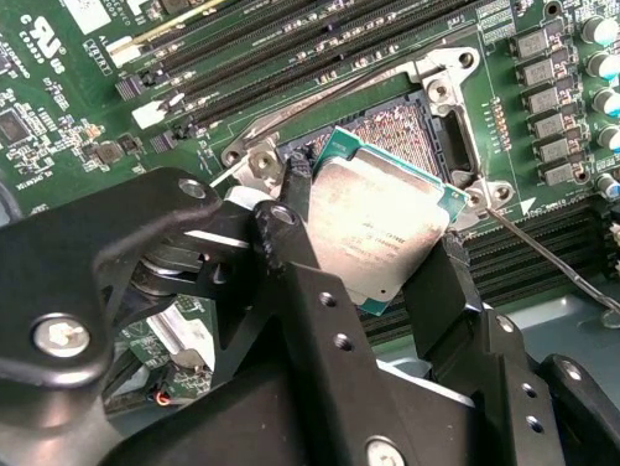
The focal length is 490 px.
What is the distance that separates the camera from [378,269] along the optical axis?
5.91 inches

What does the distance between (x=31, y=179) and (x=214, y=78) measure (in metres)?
0.090

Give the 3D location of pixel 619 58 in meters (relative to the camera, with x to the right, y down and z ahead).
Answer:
(0.107, -0.060, 0.164)

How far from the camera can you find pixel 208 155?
0.642 ft

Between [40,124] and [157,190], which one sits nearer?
[157,190]

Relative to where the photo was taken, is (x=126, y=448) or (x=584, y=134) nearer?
(x=126, y=448)

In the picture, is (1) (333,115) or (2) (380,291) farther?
(1) (333,115)

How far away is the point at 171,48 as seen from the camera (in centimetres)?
17.4

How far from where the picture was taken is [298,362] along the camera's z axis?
7.8cm

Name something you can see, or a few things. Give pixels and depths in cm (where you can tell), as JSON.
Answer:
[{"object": "thin wire locking lever", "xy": [573, 275]}, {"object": "cpu", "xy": [373, 210], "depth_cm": 14.3}]

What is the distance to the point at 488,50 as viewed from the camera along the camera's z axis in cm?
17.2

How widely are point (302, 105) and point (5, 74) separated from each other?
109 millimetres

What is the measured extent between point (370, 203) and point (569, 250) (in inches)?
4.60

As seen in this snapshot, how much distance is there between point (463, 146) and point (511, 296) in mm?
79

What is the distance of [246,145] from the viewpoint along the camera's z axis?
0.189 meters

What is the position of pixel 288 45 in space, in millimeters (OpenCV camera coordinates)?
(-7, -65, 173)

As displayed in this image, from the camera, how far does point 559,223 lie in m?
0.202

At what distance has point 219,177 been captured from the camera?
0.175 meters
